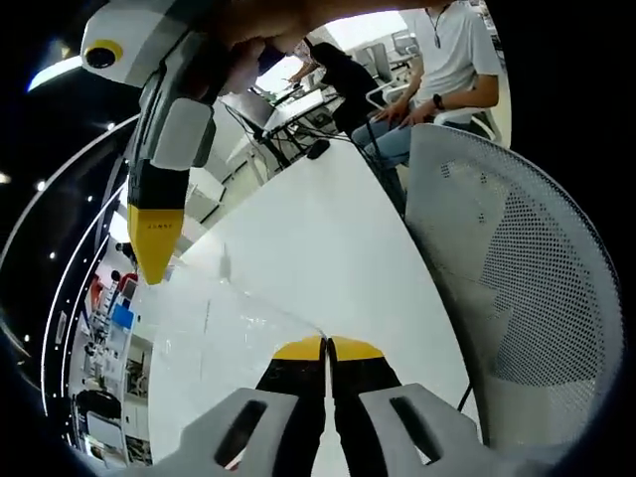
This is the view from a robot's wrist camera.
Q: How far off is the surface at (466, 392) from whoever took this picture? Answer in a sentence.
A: The distance between the camera and the surface at (466, 392) comes out to 15.2 centimetres.
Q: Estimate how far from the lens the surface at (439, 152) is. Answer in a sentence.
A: The distance from the camera to the surface at (439, 152) is 21.3 centimetres.
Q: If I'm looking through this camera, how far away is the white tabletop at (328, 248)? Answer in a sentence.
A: The camera is separated from the white tabletop at (328, 248) by 41.3 centimetres.
